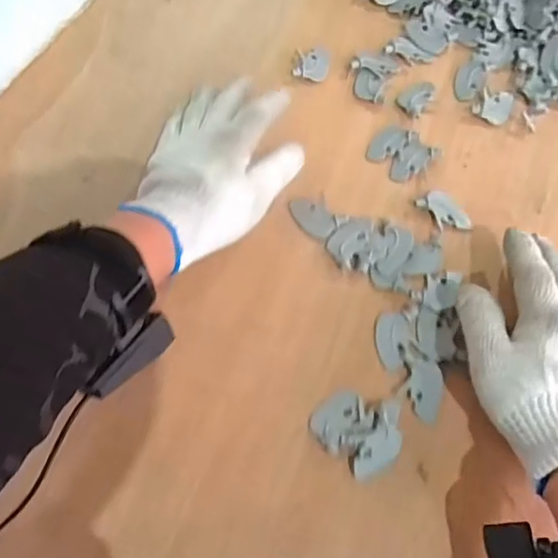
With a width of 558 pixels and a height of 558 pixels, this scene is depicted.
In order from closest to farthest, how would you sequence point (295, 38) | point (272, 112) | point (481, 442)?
point (481, 442) < point (272, 112) < point (295, 38)

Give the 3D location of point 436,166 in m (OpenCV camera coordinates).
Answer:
(0.136, -0.097, 0.471)

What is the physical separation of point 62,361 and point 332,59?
38.5 cm

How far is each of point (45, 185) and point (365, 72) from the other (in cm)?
30.3

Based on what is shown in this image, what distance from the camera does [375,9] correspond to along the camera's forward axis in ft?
1.805

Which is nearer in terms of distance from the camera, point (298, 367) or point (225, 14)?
point (298, 367)

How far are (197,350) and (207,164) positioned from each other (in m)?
0.135

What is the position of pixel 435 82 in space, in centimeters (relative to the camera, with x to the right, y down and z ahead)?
(14.6, -18.3, 50.8)

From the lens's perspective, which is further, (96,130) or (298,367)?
(96,130)

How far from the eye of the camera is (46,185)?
44.8 cm

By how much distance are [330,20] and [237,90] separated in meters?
0.164

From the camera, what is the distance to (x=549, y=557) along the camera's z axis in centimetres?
31.1

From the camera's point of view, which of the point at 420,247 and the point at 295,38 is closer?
the point at 420,247

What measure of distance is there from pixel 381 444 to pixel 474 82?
34.7cm

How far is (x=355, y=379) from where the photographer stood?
0.397 m

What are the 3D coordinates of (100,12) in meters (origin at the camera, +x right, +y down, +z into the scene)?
(-0.173, -0.259, 0.528)

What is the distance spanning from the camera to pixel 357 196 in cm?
46.0

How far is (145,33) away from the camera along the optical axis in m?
0.524

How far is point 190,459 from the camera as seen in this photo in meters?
0.375

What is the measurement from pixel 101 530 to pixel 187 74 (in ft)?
1.263

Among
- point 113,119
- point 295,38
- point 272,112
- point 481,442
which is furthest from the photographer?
point 295,38

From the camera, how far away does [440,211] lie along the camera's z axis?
452mm

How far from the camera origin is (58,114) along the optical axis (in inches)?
18.98
